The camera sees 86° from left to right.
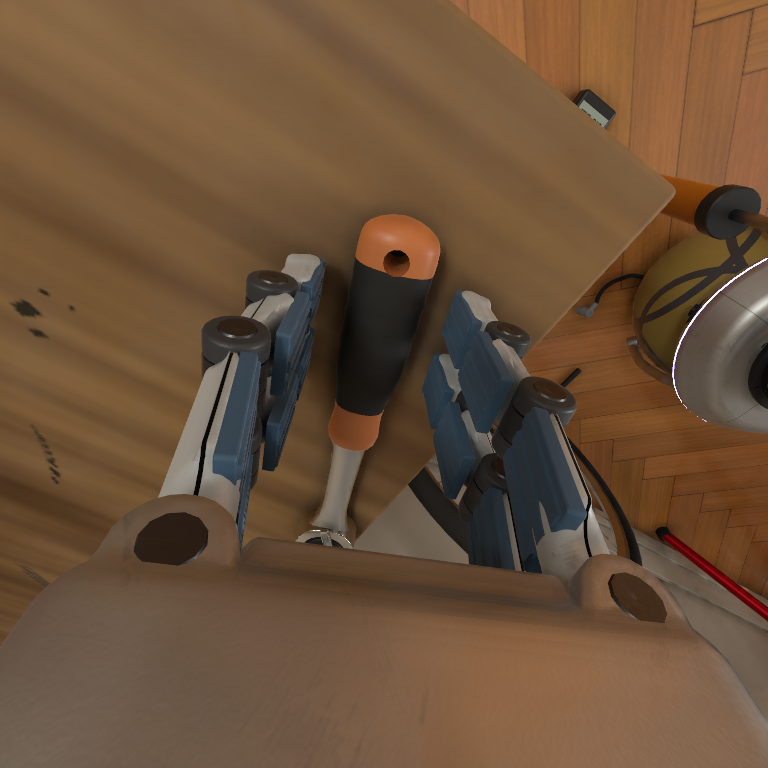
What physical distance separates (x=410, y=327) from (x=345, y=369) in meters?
0.032

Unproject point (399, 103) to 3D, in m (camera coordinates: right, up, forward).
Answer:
(0.005, 0.091, 0.133)

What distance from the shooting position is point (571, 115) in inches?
5.20

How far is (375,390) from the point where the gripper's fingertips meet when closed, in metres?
0.024

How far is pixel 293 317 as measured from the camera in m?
0.105

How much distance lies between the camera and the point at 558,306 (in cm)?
16.6

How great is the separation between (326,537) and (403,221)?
167mm

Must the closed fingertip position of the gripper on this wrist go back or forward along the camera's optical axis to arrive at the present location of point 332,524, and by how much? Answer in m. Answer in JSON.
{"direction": "forward", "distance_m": 0.076}

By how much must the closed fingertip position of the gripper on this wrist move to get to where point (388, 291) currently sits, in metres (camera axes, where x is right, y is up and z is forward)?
(0.004, 0.022, -0.005)

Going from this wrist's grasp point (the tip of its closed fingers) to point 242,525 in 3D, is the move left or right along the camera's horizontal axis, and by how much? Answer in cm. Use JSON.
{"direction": "left", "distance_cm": 2.9}

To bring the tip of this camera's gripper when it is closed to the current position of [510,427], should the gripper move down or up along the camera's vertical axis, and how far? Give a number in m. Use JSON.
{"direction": "down", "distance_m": 0.022}

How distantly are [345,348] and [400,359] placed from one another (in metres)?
0.022

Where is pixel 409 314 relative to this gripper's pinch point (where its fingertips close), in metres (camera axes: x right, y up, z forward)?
(0.011, 0.015, 0.000)

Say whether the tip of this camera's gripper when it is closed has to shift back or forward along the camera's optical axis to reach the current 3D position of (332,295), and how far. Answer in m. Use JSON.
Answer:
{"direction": "forward", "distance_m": 0.021}

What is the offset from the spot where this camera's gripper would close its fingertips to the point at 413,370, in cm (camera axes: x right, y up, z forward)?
(1.5, -0.4, 3.8)

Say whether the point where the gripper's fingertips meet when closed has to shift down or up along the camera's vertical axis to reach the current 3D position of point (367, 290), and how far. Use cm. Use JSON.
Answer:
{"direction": "up", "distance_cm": 2.2}

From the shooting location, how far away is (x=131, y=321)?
0.182 m

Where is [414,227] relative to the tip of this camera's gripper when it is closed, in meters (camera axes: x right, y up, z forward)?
(0.012, 0.041, -0.013)

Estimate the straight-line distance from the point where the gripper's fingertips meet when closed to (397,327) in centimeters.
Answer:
1.3

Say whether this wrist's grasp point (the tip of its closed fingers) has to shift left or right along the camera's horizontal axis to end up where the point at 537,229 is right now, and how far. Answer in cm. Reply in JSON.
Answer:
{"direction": "right", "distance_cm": 5.9}
